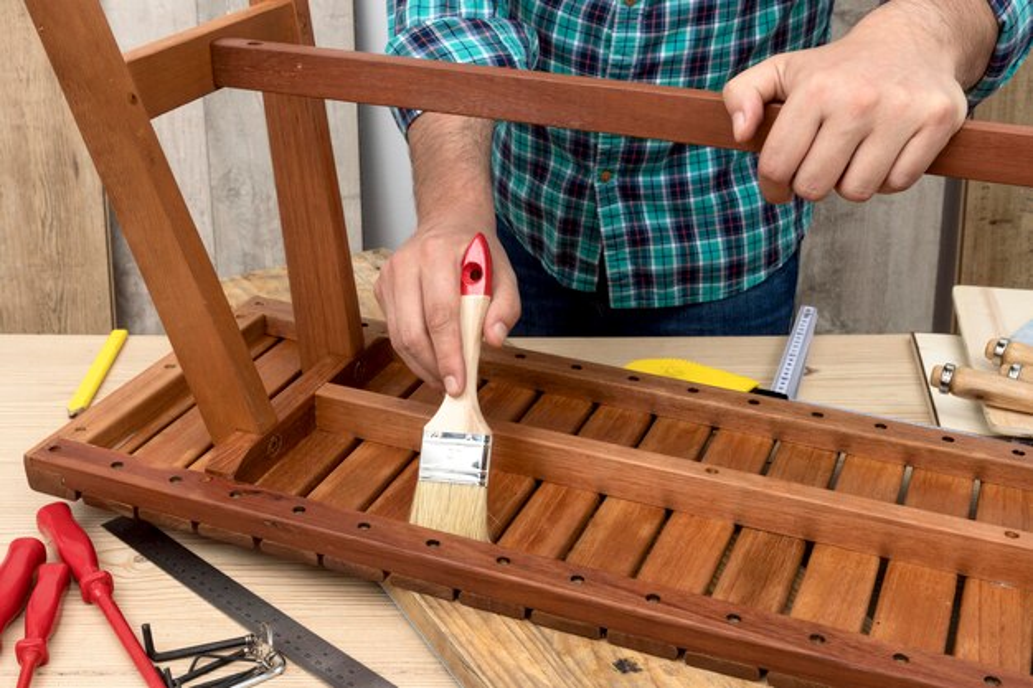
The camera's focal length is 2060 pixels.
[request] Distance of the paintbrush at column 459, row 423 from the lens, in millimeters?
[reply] About 1401 millimeters from the camera.
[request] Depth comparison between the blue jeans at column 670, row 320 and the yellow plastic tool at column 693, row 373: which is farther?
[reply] I think the blue jeans.
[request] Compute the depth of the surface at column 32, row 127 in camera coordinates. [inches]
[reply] I'd estimate 93.2 inches.
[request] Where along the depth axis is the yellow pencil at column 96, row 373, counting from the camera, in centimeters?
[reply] Somewhere near 164.7 centimeters.
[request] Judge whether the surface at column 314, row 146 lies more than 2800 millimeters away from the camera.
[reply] nope
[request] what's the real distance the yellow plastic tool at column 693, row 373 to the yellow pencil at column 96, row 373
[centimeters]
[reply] My estimate is 47.7 centimeters.
